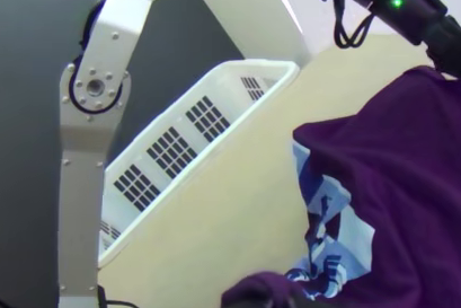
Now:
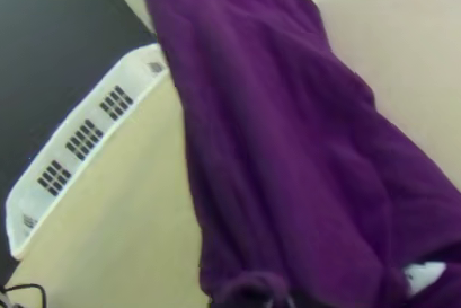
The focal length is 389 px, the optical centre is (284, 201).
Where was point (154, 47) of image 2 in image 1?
[249, 63]
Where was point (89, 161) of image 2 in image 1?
[184, 176]
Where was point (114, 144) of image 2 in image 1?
[213, 162]
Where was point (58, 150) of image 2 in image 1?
[137, 155]
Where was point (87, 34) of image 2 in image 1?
[167, 38]
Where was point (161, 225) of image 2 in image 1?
[281, 259]
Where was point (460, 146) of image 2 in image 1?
out of view
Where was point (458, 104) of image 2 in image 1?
out of view
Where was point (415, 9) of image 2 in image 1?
out of view
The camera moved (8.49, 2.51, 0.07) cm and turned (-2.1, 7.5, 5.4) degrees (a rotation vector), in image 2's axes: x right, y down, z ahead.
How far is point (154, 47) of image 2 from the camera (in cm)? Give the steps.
Match in image 1: (249, 63)
Lens distortion: too large to triangulate
Depth by eye: about 85.3 cm
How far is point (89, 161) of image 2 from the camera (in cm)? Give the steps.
Match in image 1: (184, 176)
Lens distortion: too large to triangulate
Depth by eye: about 63.3 cm
